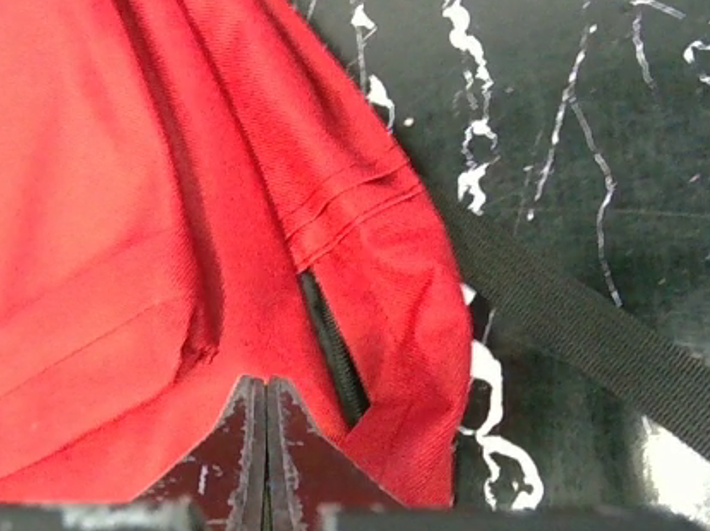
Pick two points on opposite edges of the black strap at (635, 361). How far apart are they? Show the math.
Actual size ≈ 2.3 cm
Edges: (614, 392), (654, 335)
Apparent size = √((654 − 614)² + (392 − 335)²) = 70 px
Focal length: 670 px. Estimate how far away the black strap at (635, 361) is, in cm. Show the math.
Depth = focal length × actual size ÷ apparent size = 670 × 2.3 ÷ 70 = 22.0 cm
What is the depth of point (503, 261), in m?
0.245
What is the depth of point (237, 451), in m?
0.103
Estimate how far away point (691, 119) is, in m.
0.219
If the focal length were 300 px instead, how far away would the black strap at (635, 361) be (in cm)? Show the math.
Depth = focal length × actual size ÷ apparent size = 300 × 2.3 ÷ 70 = 9.9 cm
